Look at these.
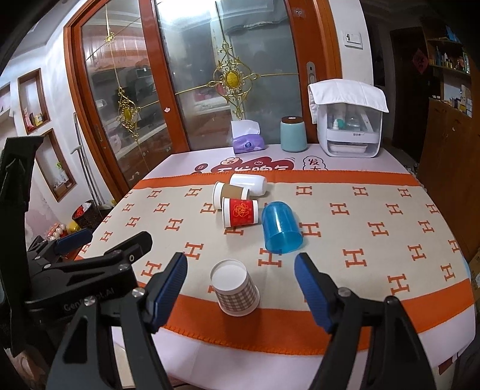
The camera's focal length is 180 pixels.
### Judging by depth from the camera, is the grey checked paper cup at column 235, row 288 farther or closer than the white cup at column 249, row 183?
Closer.

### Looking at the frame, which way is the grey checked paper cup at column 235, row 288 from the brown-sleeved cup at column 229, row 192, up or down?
Down.

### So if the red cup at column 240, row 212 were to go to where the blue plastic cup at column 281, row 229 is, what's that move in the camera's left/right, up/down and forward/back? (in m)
0.074m right, 0.029m down, 0.074m back.

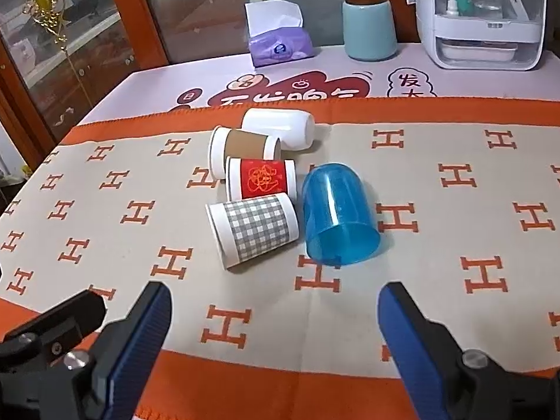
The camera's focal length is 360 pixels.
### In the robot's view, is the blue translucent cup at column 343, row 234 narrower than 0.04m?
No.

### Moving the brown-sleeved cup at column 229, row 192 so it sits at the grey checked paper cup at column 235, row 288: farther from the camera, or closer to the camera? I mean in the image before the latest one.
Closer.

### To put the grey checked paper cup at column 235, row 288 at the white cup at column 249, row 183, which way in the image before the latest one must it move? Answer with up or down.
Up.

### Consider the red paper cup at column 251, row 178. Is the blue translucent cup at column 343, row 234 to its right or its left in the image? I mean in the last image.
Right.

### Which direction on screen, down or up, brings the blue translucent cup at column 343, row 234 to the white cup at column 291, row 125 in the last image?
Up.

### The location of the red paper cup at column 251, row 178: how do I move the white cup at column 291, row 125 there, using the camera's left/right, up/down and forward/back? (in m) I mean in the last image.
0.048m left, 0.075m down, 0.078m back.

